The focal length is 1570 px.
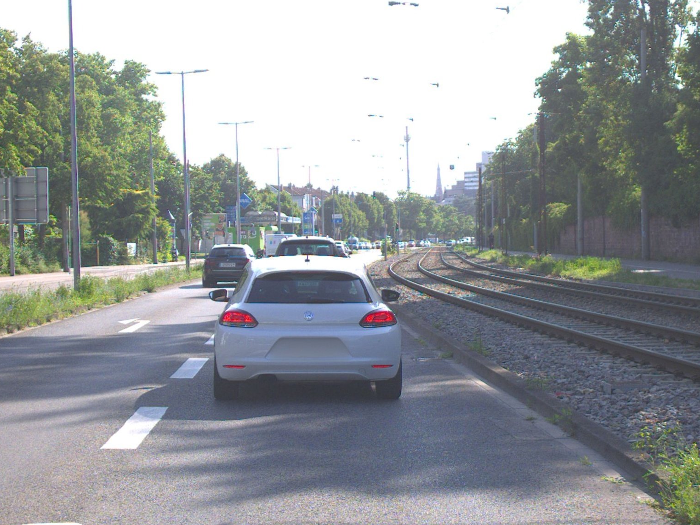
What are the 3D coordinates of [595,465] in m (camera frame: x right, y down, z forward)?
(1.68, 1.38, 10.77)

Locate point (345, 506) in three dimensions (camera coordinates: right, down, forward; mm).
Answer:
(-27, 1400, 9096)

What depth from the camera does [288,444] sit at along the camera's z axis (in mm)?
12088

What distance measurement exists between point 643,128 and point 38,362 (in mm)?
53124

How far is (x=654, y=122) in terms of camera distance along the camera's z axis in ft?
225

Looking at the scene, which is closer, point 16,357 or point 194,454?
point 194,454

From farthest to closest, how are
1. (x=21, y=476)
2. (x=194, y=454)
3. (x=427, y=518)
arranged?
1. (x=194, y=454)
2. (x=21, y=476)
3. (x=427, y=518)

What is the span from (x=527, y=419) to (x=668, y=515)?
496 centimetres

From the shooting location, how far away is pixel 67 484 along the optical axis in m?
9.95

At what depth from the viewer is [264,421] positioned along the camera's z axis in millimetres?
13884

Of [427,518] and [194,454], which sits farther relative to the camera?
[194,454]

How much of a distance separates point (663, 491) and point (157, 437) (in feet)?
15.1

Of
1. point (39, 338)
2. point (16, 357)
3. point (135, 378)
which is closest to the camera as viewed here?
point (135, 378)

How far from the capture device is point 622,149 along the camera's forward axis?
248 ft

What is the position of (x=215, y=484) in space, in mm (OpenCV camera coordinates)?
(-852, 1400, 10021)

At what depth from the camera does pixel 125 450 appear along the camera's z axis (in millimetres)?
11685

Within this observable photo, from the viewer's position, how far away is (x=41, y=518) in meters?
8.72

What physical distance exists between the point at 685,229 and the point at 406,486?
196 feet

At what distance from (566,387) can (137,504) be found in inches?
289

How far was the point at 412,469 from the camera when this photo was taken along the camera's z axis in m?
10.7

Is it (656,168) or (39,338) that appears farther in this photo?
(656,168)

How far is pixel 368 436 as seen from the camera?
12611 millimetres

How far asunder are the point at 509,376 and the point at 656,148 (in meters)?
55.6
